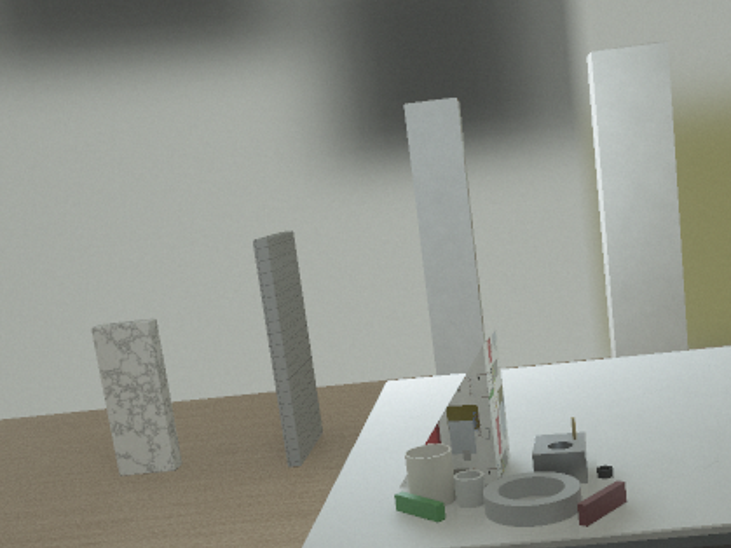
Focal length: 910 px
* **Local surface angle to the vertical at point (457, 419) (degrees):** 0 degrees
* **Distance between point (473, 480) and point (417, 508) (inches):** 3 inches
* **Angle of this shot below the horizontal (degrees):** 5 degrees
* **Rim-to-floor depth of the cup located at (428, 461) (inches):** 2 inches
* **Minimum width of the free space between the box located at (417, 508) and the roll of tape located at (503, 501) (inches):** 2 inches
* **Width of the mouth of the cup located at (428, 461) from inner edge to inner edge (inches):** 2 inches
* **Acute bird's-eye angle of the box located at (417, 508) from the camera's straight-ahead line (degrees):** 37 degrees
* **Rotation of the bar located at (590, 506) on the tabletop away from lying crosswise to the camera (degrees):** 43 degrees
